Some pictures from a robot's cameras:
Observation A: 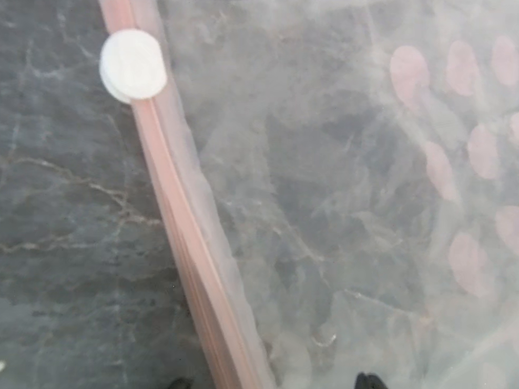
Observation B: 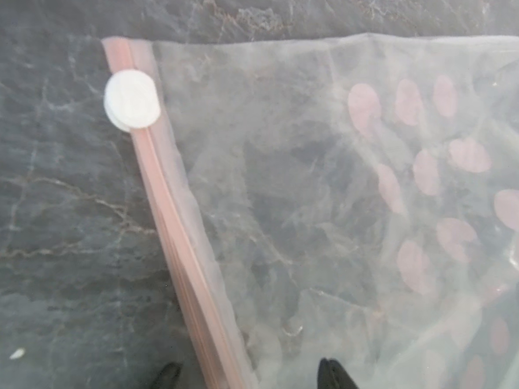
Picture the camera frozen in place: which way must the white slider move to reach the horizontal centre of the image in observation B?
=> right
